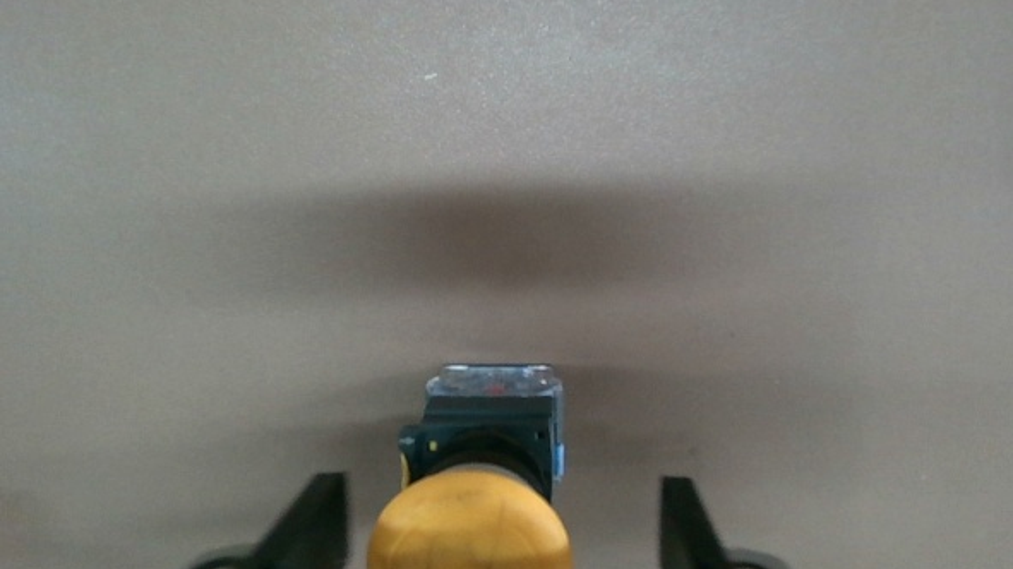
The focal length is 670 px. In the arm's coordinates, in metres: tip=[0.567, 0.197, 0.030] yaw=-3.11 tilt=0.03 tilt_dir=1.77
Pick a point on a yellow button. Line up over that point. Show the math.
Yellow button: at (475, 547)
Going straight down, the gripper lands at: (509, 504)
Gap right in the picture ≈ -0.005 m
Gap up in the picture ≈ 0.013 m, ignoring height (the point only appears below the landing spot because of the viewpoint)
Picture right, in the arm's axes = (cos(yaw), sin(yaw)) = (cos(-3.11), sin(-3.11)) = (-1.000, -0.032)
Picture up, in the arm's axes = (-sin(yaw), cos(yaw)) = (0.032, -1.000)
Move = gap right × picture right + gap up × picture up = -0.005 × (-1.000, -0.032) + 0.013 × (0.032, -1.000) = (0.005, -0.013) m
New position = tip + move = (0.567, 0.197) + (0.005, -0.013) = (0.572, 0.184) m
Length of the move = √(0.005² + (-0.013)²) = 0.014 m
Lined up to begin with (within 0.02 m)? 0.014 < 0.02, so yes
